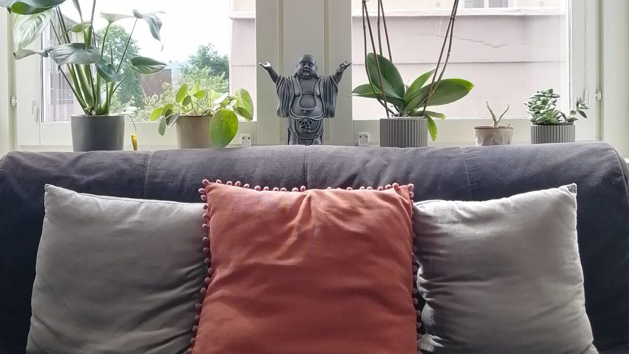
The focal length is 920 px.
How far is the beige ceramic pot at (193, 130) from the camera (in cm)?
238.1
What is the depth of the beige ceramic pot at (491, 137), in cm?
240.4
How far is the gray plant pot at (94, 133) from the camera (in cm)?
233.8
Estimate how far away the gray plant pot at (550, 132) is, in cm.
237.7
